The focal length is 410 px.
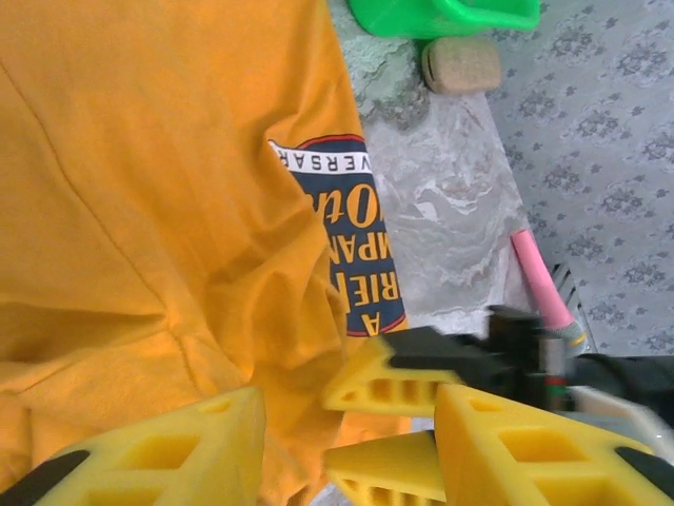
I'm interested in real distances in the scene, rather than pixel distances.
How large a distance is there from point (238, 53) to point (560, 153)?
0.51 metres

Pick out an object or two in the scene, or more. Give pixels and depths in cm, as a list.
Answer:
- t-shirt (138,178): 22.5 cm
- pink pen (543,285): 52.0 cm

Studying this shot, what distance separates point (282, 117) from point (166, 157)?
0.10 m

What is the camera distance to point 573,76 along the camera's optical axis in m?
0.56

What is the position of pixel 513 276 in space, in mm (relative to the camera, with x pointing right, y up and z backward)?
(218, -29, -525)

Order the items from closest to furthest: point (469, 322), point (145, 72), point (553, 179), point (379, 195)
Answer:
point (145, 72) → point (379, 195) → point (469, 322) → point (553, 179)

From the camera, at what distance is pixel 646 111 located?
521 millimetres

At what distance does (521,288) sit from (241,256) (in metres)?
0.41

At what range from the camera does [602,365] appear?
185 millimetres

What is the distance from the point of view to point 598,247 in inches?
24.46

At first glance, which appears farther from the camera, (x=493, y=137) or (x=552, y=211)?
(x=552, y=211)

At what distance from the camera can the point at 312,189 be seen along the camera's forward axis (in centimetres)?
31.4

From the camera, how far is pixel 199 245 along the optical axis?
9.54 inches

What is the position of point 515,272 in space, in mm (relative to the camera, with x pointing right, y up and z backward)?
(223, -24, -529)

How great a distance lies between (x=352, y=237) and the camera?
0.32 meters

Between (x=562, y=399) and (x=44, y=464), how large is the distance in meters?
0.17

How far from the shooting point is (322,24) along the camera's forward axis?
34.9 centimetres

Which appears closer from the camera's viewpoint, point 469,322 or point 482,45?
point 469,322
